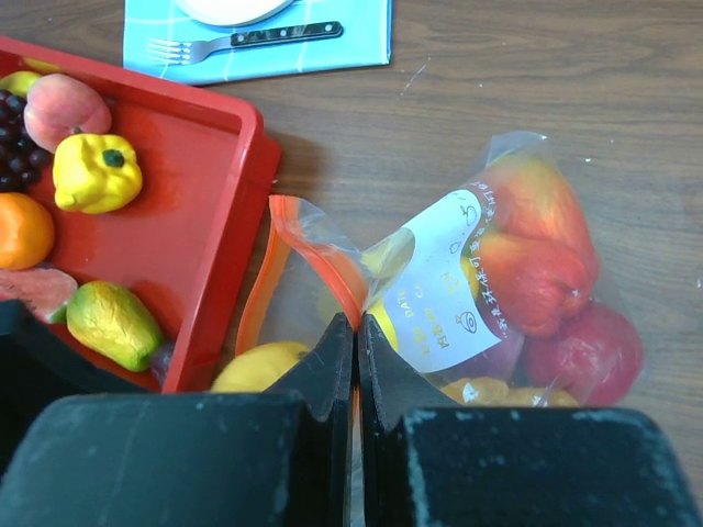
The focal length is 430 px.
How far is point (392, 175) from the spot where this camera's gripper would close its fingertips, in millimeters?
258

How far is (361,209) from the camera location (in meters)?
0.39

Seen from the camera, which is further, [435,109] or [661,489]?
[435,109]

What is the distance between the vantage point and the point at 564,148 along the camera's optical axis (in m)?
0.34

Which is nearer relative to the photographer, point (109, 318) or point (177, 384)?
point (177, 384)

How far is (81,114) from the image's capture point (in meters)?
0.43

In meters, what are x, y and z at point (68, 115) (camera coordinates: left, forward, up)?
(0.292, 0.427, 0.155)

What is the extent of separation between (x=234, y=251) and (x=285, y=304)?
0.07 metres

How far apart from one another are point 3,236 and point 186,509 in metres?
0.58

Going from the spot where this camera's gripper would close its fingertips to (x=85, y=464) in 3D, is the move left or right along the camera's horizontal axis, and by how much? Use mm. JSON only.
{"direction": "left", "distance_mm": 18}

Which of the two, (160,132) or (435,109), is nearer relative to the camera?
(435,109)

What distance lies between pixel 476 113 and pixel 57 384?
34.0 centimetres

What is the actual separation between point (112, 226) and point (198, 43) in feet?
0.73

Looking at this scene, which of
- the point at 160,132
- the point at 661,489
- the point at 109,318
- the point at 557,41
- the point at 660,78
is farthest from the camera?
the point at 160,132

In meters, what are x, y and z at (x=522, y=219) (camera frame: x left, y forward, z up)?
(-0.112, 0.298, 0.035)

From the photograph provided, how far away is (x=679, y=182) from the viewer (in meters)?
0.31

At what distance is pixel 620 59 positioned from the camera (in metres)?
0.33

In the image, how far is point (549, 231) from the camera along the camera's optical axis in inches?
11.51

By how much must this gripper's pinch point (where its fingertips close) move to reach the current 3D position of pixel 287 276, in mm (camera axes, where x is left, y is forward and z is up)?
(69, 268, 12)

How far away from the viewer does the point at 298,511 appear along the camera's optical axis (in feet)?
0.13

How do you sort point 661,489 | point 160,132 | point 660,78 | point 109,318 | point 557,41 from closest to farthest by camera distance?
point 661,489
point 660,78
point 557,41
point 109,318
point 160,132

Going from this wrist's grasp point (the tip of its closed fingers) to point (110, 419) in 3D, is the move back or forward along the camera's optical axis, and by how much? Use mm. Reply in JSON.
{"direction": "back", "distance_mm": 117}

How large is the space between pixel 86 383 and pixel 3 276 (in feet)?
1.38

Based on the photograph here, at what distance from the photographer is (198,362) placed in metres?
0.39

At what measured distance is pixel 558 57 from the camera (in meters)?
0.34

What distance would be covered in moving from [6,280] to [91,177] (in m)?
0.18

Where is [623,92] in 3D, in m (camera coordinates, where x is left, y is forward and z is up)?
(-0.201, 0.326, 0.136)
